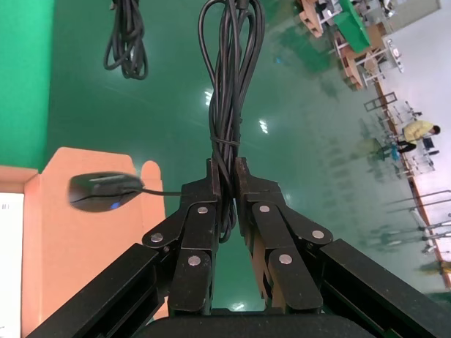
(1) What's the end-to-end length of the black mouse seen at (102,191)?
Solution: 12.3 cm
(2) Looking at the black mouse seen at (102,191), how wide is it?
Solution: 6.4 cm
(3) From the camera, how far is the box seen at (76,239)?
Solution: 46.9 cm
(4) How far is the box seen at (76,239) from the black mouse seen at (102,191)?
Solution: 8.7 cm
